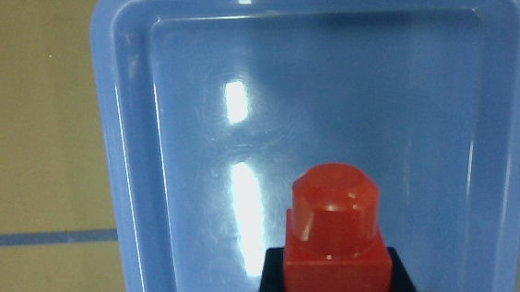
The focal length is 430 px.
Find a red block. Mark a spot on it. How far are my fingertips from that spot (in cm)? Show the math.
Where the fingertips would meet: at (330, 273), depth ≈ 16.0 cm
Red block: at (336, 266), depth ≈ 12.3 cm
Ahead = object depth − fingertip depth = 12.3 − 16.0 = -3.7 cm
Right of the fingertips ≈ -0.1 cm
Down from the fingertips ≈ -1.5 cm
Total distance = √(ahead² + right² + down²) = √((-3.7)² + (-0.1)² + (-1.5)²) = 4.0 cm
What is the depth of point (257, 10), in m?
0.268
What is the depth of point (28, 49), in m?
0.276
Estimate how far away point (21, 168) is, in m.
0.295
